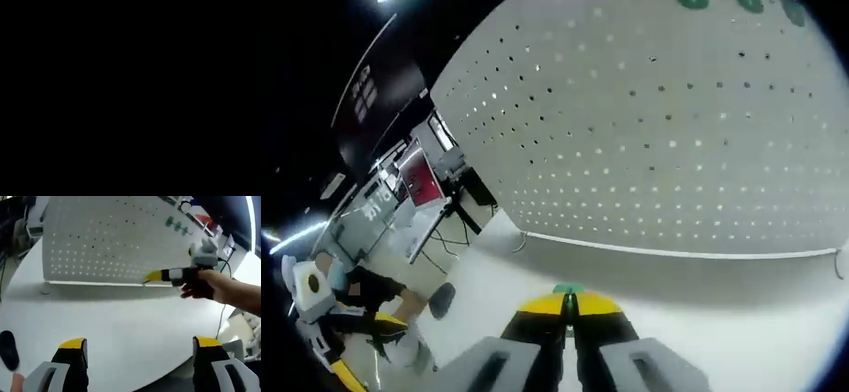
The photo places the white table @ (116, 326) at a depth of 33.1 cm.
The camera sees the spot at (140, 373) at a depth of 24.1 cm.
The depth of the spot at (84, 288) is 39.4 cm.
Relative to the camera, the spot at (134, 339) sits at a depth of 31.8 cm.
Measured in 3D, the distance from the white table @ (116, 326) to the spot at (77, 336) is 12.0 cm.
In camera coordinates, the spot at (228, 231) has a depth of 301.9 cm.
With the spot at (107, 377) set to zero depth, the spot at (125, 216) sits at 6.7 cm.
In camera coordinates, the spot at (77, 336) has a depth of 26.1 cm.
